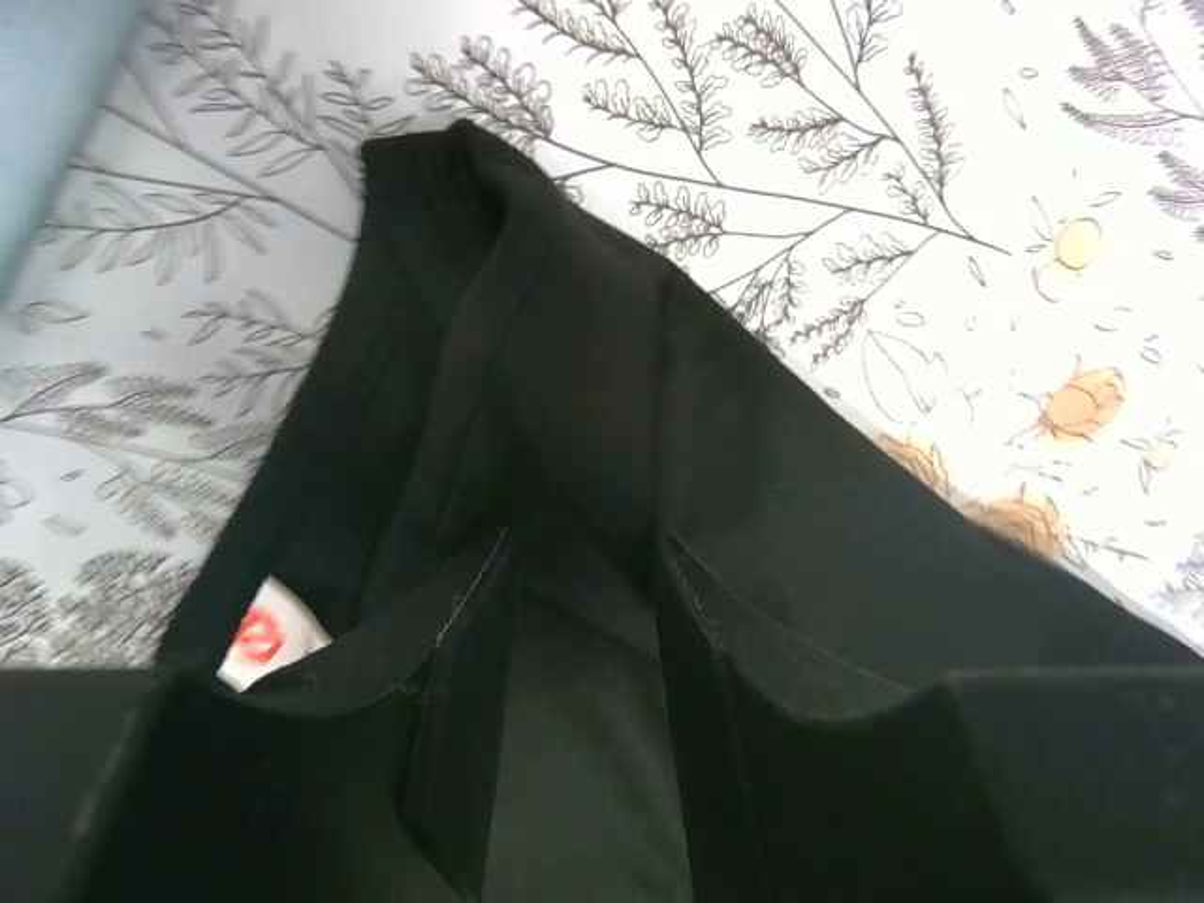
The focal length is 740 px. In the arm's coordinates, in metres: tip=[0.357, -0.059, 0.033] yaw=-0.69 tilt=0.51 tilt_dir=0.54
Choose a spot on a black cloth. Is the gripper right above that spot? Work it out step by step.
Black cloth: pixel (570, 433)
Where the gripper would land: (573, 527)
Error right in the picture ≈ 0.000 m
Error up in the picture ≈ 0.022 m
Picture right, in the arm's axes = (cos(yaw), sin(yaw)) = (cos(-0.69), sin(-0.69)) = (0.771, -0.637)
Picture up, in the arm's axes = (-sin(yaw), cos(yaw)) = (0.637, 0.771)
Move = error right · picture right + error up · picture up = 0.000 · (0.771, -0.637) + 0.022 · (0.637, 0.771) = (0.014, 0.017) m
Goal = tip + move = (0.357, -0.059) + (0.014, 0.017) = (0.371, -0.042) m
Distance to move = √(0.014² + 0.017²) = 0.022 m
Lined up (within 0.02 m)? 0.022 ≥ 0.02, so no
